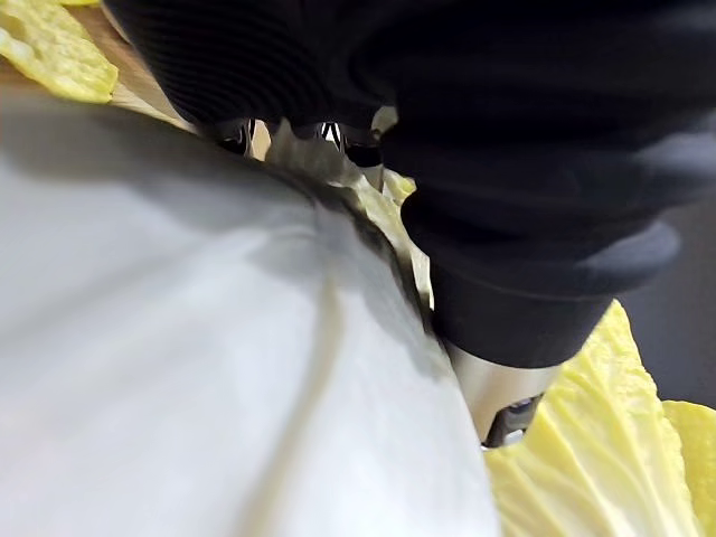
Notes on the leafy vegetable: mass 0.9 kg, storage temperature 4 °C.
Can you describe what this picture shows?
A close-up of black gripper parts with metal pieces against a large, smooth white vegetable surface, with crinkled yellow leaves around them.

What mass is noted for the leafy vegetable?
The noted mass is 0.9 kg.

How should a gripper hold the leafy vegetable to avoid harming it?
Grip it gently at the firm white part, since the thin leaves can tear or bruise.

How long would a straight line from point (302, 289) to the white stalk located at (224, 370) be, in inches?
1.1 in

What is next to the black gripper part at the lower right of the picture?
A yellow, veined leaf is next to it.

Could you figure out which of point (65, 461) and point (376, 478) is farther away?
point (376, 478)

